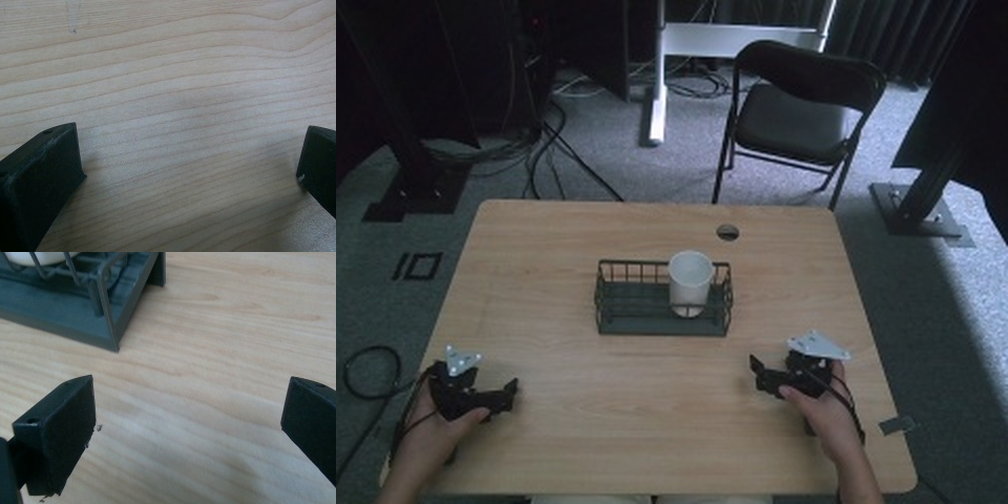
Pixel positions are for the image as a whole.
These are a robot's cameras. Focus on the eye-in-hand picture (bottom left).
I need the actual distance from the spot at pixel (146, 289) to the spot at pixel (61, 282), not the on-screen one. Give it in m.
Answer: approx 0.074 meters
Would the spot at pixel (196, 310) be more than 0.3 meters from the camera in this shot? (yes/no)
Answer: no
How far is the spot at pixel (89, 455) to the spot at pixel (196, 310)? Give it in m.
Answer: ~0.140 meters
